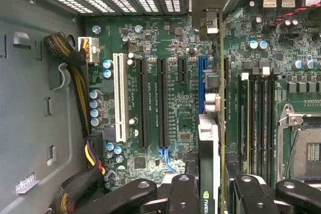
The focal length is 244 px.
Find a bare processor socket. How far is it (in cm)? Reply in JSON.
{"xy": [314, 149], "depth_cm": 25.4}
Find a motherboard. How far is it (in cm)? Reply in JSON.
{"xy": [172, 34], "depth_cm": 24.3}
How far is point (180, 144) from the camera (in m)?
0.250
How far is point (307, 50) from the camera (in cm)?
24.8
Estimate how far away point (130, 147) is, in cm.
24.9
